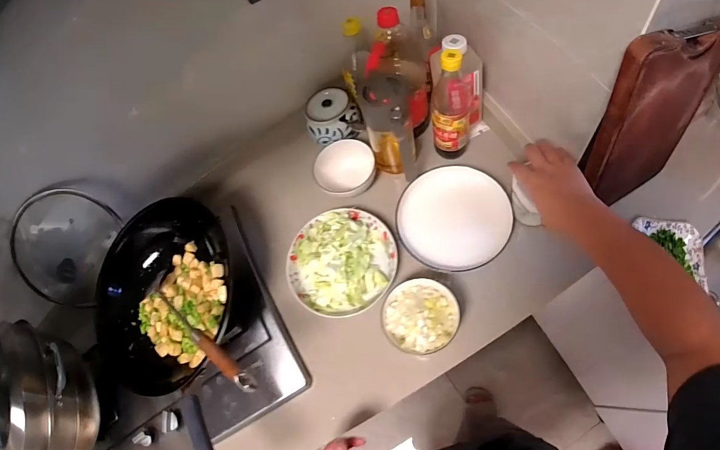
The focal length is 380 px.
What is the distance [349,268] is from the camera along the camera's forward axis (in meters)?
0.629

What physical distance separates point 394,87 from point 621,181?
15.84 inches

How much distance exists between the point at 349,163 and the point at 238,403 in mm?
479

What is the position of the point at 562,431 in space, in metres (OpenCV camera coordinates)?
(0.831, 0.900, 1.303)

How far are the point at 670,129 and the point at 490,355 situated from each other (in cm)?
124.6

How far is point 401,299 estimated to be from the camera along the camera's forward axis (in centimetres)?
58.2

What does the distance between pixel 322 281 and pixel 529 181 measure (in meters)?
0.359

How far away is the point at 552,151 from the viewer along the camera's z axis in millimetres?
490

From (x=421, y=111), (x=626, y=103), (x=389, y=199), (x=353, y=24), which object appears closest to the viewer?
(x=626, y=103)

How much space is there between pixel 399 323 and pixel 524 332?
1017mm

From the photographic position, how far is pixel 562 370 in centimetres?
124.4

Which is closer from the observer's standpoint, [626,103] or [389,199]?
[626,103]

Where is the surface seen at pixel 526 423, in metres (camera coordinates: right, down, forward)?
(0.713, 0.900, 1.440)

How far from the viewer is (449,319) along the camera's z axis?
0.571 metres

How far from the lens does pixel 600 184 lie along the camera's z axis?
484 millimetres

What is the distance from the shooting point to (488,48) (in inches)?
24.84

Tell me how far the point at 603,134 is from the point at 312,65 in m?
0.694

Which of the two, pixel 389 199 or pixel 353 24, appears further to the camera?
pixel 389 199

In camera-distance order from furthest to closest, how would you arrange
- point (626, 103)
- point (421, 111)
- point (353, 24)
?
1. point (421, 111)
2. point (353, 24)
3. point (626, 103)

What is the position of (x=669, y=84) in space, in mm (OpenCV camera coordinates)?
(368, -194, 340)

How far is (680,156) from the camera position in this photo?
202.7 cm

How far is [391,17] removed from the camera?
53.4 centimetres
